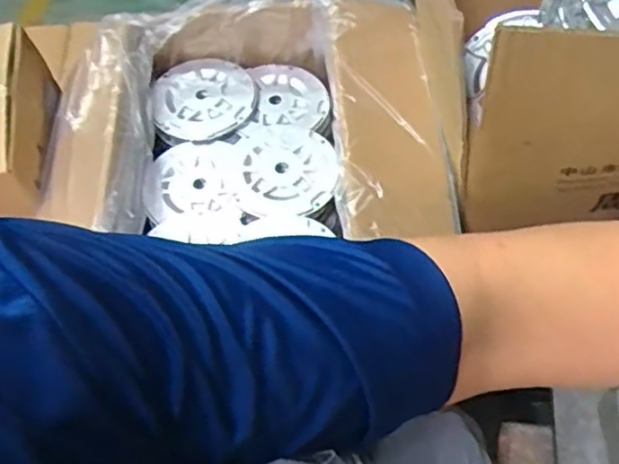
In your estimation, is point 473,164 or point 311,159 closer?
point 473,164

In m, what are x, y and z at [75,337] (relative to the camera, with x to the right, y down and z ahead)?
(-0.075, 0.034, 0.222)

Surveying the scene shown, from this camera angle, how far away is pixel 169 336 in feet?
0.797

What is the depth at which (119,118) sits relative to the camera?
2.552 feet

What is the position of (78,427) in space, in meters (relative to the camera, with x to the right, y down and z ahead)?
(-0.072, 0.061, 0.216)

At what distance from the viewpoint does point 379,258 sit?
0.308 m

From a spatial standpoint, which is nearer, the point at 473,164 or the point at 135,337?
the point at 135,337

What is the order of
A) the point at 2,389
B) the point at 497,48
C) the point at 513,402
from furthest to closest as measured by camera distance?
the point at 513,402 → the point at 497,48 → the point at 2,389

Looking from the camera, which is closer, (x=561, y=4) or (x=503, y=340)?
(x=503, y=340)

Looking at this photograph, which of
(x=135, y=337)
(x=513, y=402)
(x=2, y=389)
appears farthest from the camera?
(x=513, y=402)

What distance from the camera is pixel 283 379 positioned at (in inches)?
10.43

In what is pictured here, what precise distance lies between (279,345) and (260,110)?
2.095 feet

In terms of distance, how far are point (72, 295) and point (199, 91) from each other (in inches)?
26.80

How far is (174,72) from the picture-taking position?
0.897 m

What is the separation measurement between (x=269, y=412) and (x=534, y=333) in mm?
132

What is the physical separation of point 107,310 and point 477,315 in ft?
0.554

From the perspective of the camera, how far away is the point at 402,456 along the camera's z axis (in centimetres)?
64.7

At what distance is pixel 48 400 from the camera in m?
0.212

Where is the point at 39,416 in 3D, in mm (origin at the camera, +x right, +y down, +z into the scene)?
(-81, 56, 209)

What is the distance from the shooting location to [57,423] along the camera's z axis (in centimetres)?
21.2

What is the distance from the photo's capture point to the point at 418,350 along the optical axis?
293 mm

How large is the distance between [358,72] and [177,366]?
0.606 metres

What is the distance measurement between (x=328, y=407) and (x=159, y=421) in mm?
72
